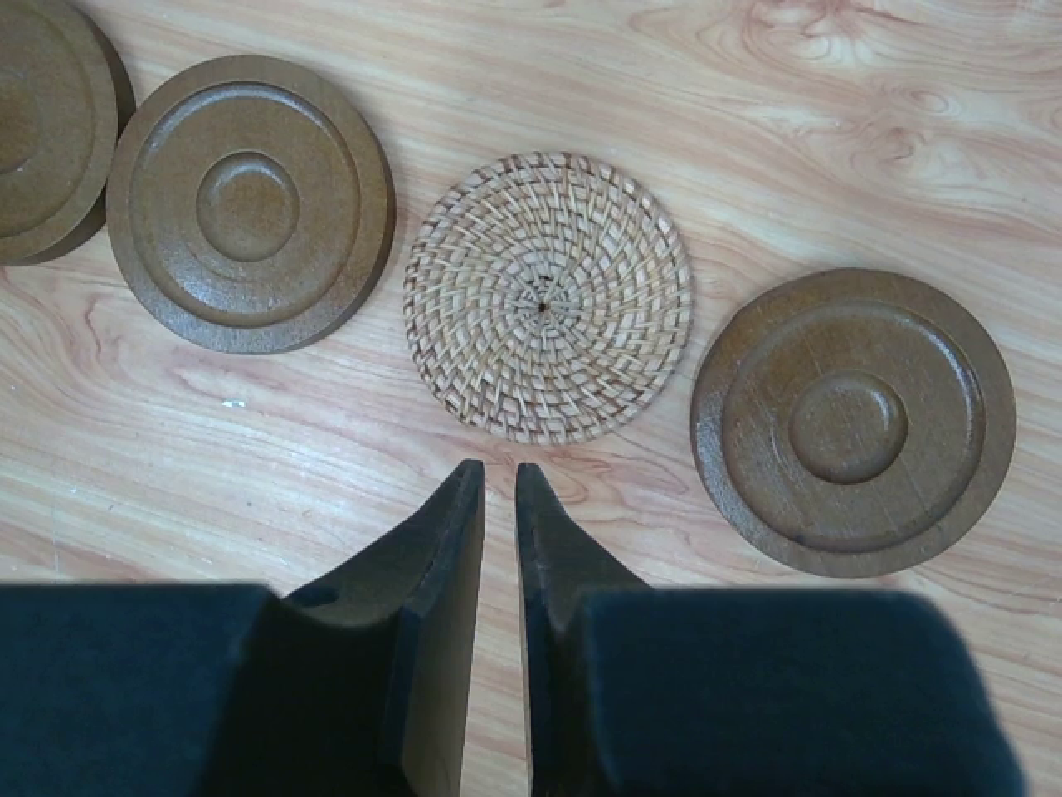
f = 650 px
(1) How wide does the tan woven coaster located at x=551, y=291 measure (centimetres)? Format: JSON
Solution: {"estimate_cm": 10.5}
